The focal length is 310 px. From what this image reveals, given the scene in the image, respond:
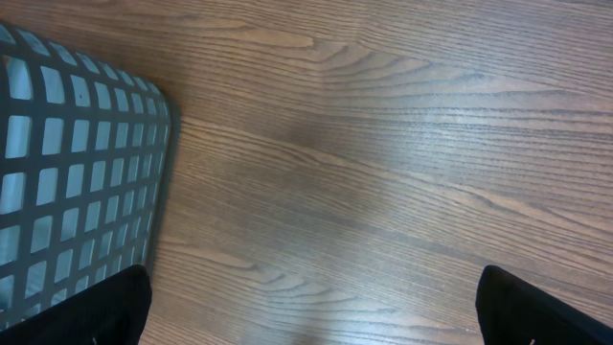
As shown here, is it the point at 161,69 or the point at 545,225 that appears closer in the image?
the point at 545,225

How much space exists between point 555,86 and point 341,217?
0.261 meters

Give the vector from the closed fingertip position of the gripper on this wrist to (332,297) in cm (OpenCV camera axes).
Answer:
(3.2, 12.1, 29.2)

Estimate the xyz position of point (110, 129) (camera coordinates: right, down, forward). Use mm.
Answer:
(-167, -37, 261)

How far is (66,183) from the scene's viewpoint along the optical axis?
229 millimetres

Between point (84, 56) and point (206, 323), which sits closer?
point (84, 56)

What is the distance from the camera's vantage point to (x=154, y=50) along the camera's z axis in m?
0.394

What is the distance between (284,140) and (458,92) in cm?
20.0

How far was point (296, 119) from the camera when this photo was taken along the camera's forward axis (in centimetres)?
36.9

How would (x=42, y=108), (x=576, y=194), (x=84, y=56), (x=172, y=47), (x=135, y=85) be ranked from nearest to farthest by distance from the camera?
(x=42, y=108) → (x=84, y=56) → (x=135, y=85) → (x=576, y=194) → (x=172, y=47)

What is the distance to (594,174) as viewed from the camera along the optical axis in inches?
12.48

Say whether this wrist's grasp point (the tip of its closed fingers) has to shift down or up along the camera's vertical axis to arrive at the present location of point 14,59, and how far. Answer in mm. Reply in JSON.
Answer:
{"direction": "up", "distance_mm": 100}

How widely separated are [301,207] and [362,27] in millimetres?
218

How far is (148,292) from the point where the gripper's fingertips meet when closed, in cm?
5.0

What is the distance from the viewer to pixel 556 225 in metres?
0.329

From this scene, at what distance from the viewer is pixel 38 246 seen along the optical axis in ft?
0.719

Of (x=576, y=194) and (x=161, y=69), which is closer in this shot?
(x=576, y=194)

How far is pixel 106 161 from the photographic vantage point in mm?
265

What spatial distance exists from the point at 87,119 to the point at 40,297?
13.9 cm

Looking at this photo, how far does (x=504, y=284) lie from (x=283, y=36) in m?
0.347

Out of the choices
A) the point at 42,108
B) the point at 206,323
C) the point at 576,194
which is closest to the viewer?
the point at 42,108

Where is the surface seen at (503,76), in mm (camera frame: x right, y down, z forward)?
(204, -102, 322)

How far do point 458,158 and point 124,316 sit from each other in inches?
13.35

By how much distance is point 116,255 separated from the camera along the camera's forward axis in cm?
31.5

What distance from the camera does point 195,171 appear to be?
0.403 m

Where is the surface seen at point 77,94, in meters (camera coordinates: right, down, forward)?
(-0.167, -0.057, 0.223)

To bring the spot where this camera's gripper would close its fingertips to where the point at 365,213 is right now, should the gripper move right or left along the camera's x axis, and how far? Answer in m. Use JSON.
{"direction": "right", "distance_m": 0.069}
